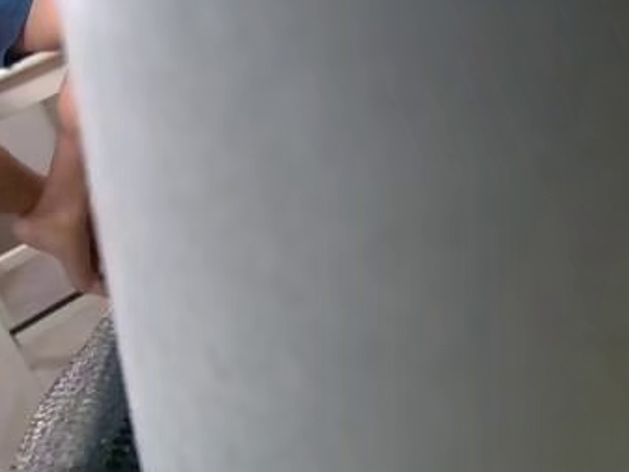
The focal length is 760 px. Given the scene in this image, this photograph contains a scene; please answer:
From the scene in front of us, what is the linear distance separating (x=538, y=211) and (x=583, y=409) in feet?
0.055

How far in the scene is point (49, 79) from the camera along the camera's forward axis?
1.097 metres

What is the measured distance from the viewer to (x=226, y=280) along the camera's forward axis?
0.055m

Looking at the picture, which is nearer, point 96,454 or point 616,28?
point 616,28

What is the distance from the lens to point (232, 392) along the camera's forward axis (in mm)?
59

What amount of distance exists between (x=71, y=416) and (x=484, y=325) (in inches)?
1.44

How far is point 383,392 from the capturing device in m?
0.057

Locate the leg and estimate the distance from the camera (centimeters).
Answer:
(495, 172), 4.8 centimeters

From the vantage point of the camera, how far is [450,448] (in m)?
0.058

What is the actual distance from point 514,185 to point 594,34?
1.1 cm

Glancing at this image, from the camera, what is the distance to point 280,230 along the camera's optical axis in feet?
0.170

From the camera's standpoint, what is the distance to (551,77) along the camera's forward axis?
4.5 cm

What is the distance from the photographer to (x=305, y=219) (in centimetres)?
5.1

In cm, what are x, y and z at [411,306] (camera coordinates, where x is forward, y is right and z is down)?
(5.3, 0.7, 0.5)

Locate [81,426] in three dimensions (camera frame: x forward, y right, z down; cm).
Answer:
(6.6, -2.0, 1.6)

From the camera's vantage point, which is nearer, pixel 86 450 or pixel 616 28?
pixel 616 28
